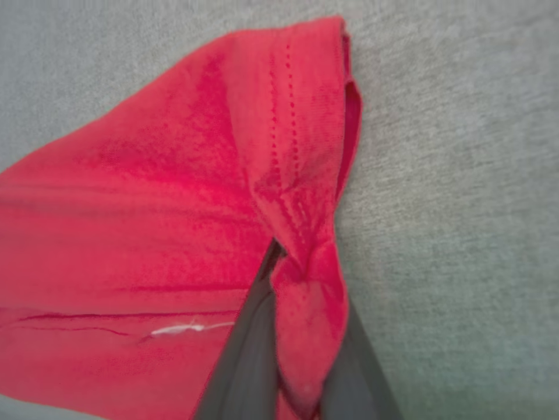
Which is nearest the camera out of the point at <85, 119> and the point at <537, 203>?
point at <537, 203>

Out of the point at <25, 353> and the point at <520, 137>, which one is the farther away?
point at <25, 353>

Please estimate how far the point at <484, 234> lies from the point at <520, 137>. Report lengths in centimeters. Just the number.
3.0

Estimate the camera's range to the point at <120, 81>. Report lengths in centimeters. Just the number.
14.2

What's the depth of the point at <526, 286> in this frame? Report lengths in centimeters. Just the number.
7.9

If I drew a straight line from the point at <85, 119> to the point at <120, 81>, how long would it be? Report lengths in centimeters. Just the number.
3.0

